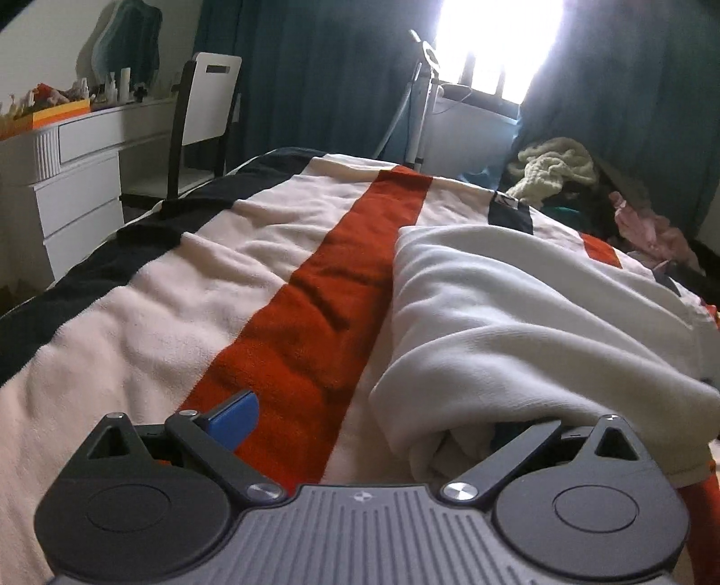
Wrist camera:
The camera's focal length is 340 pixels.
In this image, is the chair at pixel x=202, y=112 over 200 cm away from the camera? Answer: No.
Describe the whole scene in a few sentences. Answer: A bed with a striped cover in cream, red-orange and black fills much of the view, with a folded white cloth lying on it and the gripper's dark fingers in the foreground. Behind the bed are a white dressing table with drawers, a chair, and a pile of clothes or fabric. Dark blue-green curtains hang at the back, with bright light coming through a window.
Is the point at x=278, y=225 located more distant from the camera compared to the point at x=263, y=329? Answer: Yes.
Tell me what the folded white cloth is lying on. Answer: The striped bed cover
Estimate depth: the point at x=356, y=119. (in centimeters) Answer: 140.2
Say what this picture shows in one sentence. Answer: The picture shows a bedroom seen from behind a dark two-fingered gripper, with a white cloth on a striped bed and furniture and curtains in the background.
